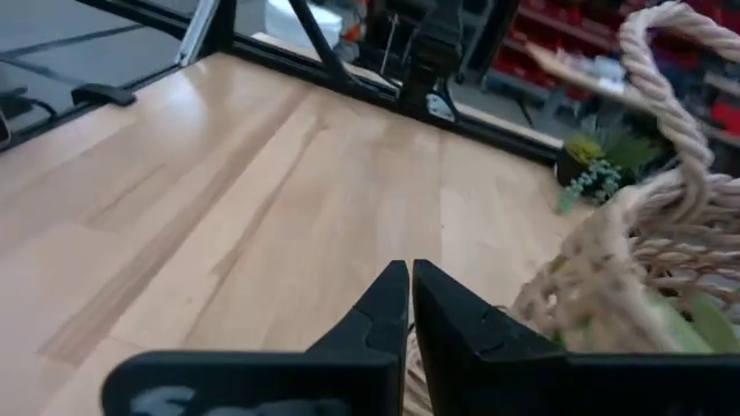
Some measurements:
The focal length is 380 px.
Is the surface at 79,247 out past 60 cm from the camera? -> No
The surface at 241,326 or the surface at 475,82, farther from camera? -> The surface at 475,82
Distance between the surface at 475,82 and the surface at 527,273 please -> Roughly 379.1 cm
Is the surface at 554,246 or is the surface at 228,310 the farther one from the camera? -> The surface at 554,246
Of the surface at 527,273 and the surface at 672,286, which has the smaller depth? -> The surface at 672,286
